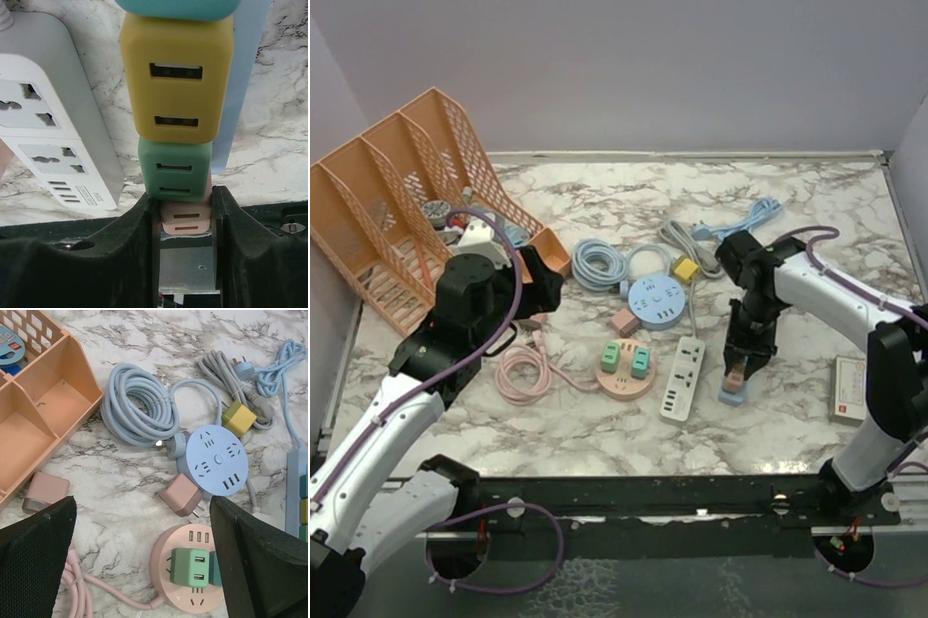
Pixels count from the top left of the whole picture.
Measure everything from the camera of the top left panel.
[INFO] the green plug at (175, 174) distance from viewpoint (inches): 4.0
[INFO] the white power strip at (31, 103) z distance from camera (inches): 5.8
[INFO] the yellow plug at (177, 77) depth (from camera) (inches): 2.7
[INFO] camera-to-spot at (98, 82) distance (inches): 6.7
[INFO] the spot at (36, 185) or the light-blue power strip at (245, 84) farther away: spot at (36, 185)
